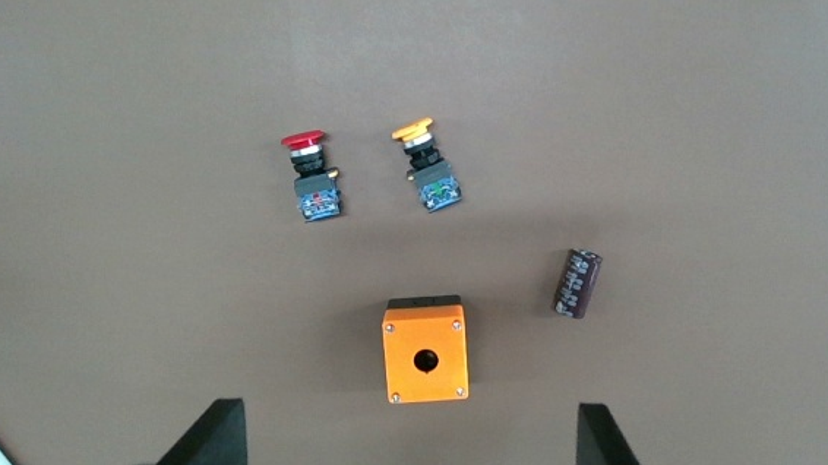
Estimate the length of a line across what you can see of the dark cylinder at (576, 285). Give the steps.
True size ≈ 6.4 cm
Endpoints: (567, 315), (587, 250)
Size in pixels = sqrt((587 - 567)^2 + (315 - 250)^2) = 68 px
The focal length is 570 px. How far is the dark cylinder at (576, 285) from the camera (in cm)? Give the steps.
Depth = focal length * true size / size in pixels = 570 * 6.4 / 68 = 53.6 cm
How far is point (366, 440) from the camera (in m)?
0.581
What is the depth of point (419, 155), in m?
0.511
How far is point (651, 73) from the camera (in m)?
0.526
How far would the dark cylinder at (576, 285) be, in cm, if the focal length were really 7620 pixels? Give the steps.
Depth = focal length * true size / size in pixels = 7620 * 6.4 / 68 = 717.2 cm
